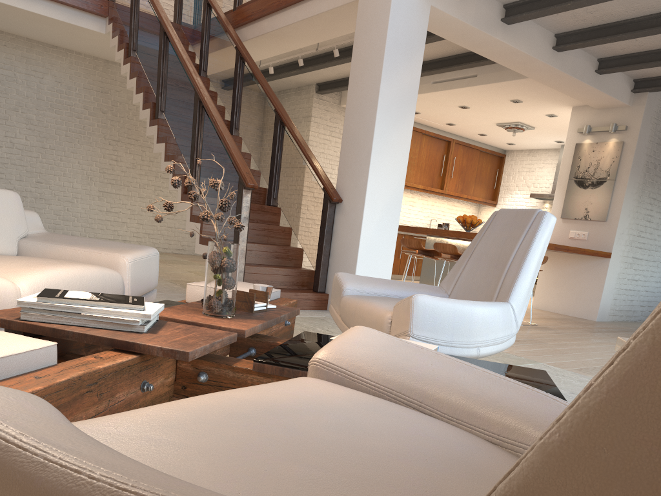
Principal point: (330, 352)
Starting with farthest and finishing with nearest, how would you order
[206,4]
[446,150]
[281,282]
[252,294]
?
1. [446,150]
2. [206,4]
3. [281,282]
4. [252,294]

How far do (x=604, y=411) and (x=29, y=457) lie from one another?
0.49 meters

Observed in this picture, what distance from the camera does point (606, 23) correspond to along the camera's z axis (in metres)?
5.50

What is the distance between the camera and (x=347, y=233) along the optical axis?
5.15 metres

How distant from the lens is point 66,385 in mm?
1288

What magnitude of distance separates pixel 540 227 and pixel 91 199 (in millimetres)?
8055

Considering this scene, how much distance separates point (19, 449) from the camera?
539 millimetres

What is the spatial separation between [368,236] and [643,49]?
385cm

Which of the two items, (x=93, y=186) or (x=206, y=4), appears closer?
(x=206, y=4)

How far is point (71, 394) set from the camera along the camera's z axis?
131cm

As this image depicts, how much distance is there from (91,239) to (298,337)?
1.96 m

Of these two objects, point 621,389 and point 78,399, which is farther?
point 78,399

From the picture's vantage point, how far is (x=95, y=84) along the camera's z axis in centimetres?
865

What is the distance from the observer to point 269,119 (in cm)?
602

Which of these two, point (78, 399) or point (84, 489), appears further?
point (78, 399)

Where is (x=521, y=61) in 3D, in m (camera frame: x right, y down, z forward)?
(2.02, -3.10, 5.97)

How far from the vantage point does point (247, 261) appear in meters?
5.34

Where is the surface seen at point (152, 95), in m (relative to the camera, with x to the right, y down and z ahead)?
(-2.01, -2.91, 6.35)

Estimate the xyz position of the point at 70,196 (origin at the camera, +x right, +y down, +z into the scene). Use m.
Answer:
(-4.08, -2.45, 8.80)

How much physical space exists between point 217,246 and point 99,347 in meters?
0.61

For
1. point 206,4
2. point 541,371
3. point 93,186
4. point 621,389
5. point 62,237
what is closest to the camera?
point 621,389

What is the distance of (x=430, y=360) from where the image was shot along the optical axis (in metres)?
1.23

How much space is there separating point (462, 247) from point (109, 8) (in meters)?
5.41
